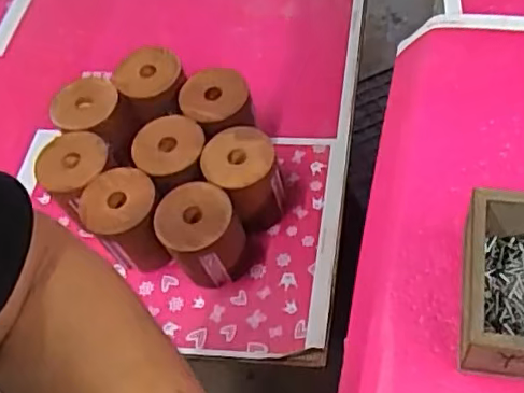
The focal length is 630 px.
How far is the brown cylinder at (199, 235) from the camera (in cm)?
68.2
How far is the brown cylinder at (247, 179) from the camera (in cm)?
71.1
